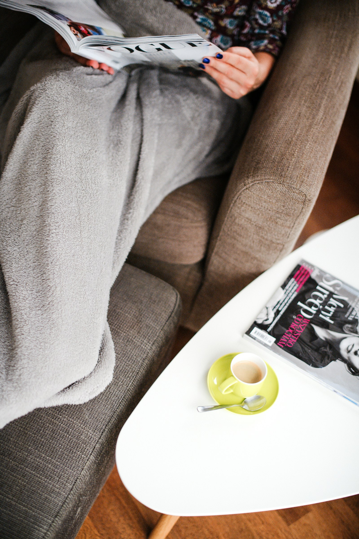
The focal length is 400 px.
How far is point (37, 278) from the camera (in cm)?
65.6
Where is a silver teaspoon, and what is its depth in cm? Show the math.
Location: (245, 405)
Opposite edges: (197, 409), (266, 401)
Span in pixels = √((266 - 197)² + (409 - 401)²) = 69 px
True span ≈ 11.5 cm
Distance from the camera = focal length × true span / span in pixels = 400 × 11.5 / 69 = 66.7 cm
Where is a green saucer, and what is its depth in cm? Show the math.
Location: (232, 399)
Opposite edges: (207, 376), (276, 396)
Span in pixels = √((276 - 207)² + (396 - 376)²) = 72 px
True span ≈ 12.2 cm
Distance from the camera = focal length × true span / span in pixels = 400 × 12.2 / 72 = 67.8 cm
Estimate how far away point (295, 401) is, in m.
0.674
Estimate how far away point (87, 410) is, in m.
0.701
